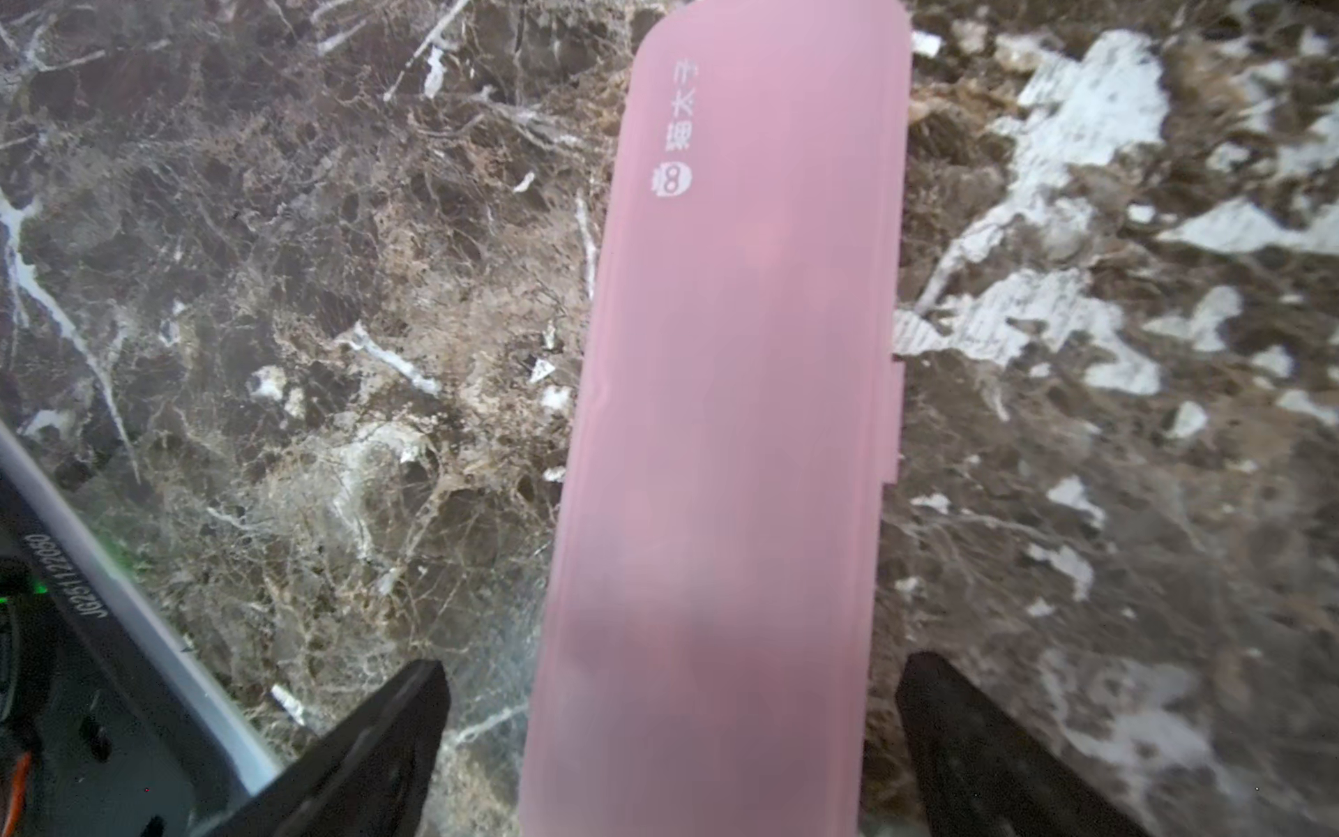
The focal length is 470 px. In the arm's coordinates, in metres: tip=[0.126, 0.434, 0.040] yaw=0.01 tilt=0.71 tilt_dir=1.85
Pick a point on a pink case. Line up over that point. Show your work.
Pink case: pixel (727, 408)
Spot straight below the gripper: (680, 667)
Gap right in the picture ≈ 0.013 m
Gap up in the picture ≈ 0.057 m
Picture right, in the arm's axes = (cos(yaw), sin(yaw)) = (cos(0.01), sin(0.01)) = (1.000, 0.010)
Picture up, in the arm's axes = (-sin(yaw), cos(yaw)) = (-0.010, 1.000)
Move = gap right × picture right + gap up × picture up = 0.013 × (1.000, 0.010) + 0.057 × (-0.010, 1.000) = (0.012, 0.057) m
New position = tip + move = (0.126, 0.434) + (0.012, 0.057) = (0.138, 0.491) m
Distance to move = √(0.012² + 0.057²) = 0.058 m
Already lined up (within 0.02 m)? 0.058 ≥ 0.02, so no
